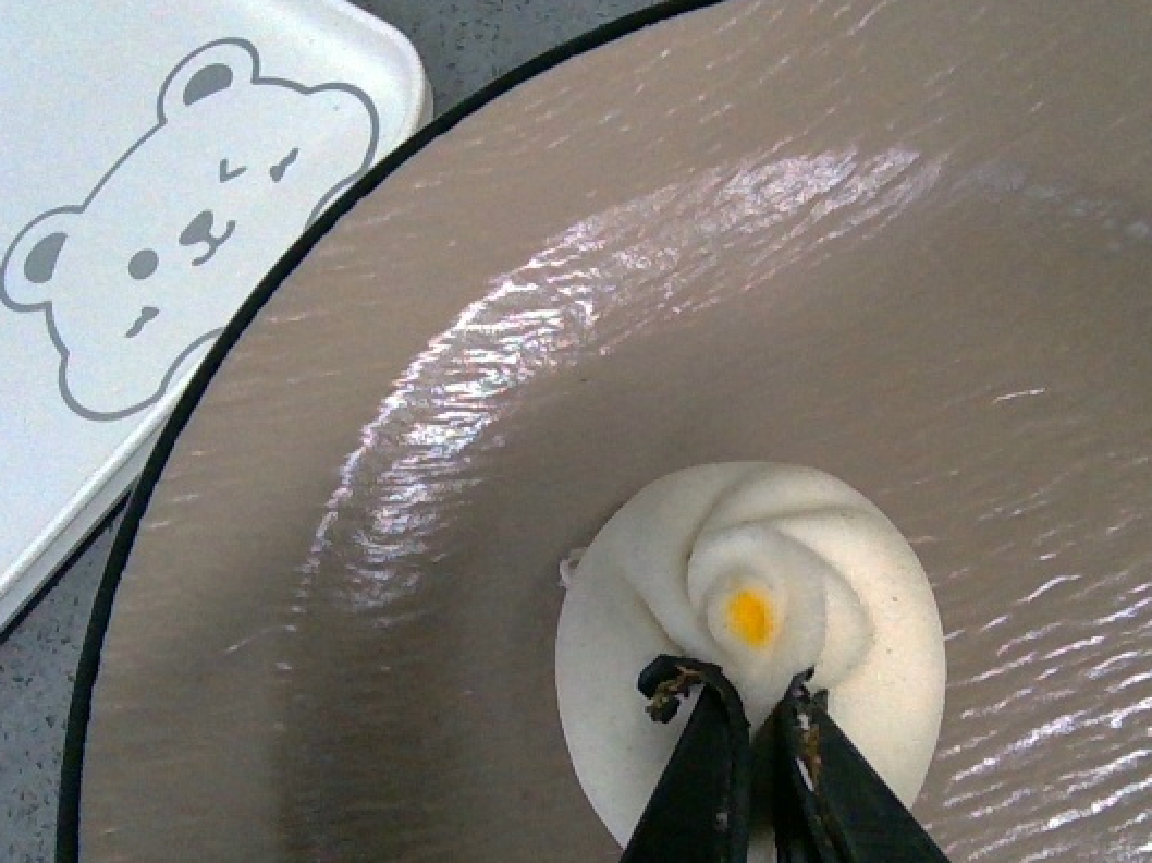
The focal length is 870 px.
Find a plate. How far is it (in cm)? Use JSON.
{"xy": [410, 652], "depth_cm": 14.9}
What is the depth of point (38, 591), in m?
0.212
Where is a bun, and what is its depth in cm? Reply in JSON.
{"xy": [843, 587], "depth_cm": 10.5}
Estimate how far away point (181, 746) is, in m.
0.134
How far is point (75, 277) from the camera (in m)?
0.248
